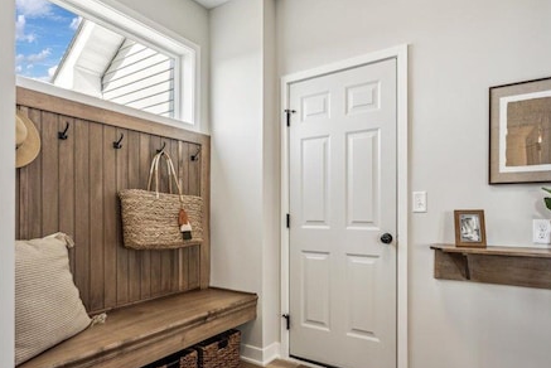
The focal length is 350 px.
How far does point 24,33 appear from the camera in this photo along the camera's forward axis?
2.03 m

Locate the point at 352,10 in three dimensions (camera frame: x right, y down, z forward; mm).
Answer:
(529, -1157, 2385)

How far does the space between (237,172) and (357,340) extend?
1481 mm

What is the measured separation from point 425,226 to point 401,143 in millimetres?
526

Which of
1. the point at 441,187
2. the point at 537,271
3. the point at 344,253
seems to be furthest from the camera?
the point at 344,253

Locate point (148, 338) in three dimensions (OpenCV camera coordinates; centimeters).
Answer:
(-64, 79, 180)

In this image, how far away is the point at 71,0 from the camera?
2226 mm

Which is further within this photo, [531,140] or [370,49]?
[370,49]

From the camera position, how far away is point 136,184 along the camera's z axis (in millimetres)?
2379

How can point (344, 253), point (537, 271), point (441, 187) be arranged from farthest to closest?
1. point (344, 253)
2. point (441, 187)
3. point (537, 271)

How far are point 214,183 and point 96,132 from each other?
3.01 feet

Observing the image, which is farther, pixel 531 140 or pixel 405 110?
pixel 405 110

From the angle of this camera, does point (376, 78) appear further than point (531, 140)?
Yes

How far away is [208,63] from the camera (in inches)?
117

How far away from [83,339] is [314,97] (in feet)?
6.49

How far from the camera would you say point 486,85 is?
6.06 ft

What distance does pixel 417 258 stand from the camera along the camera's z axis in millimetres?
2008

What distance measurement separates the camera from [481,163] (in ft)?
6.00

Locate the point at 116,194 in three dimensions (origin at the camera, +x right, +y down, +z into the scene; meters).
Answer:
(-0.97, 0.08, 2.27)

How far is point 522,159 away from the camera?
1.70 meters

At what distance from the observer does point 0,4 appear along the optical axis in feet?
3.76

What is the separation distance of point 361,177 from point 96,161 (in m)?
1.62

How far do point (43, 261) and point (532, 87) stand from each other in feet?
8.19
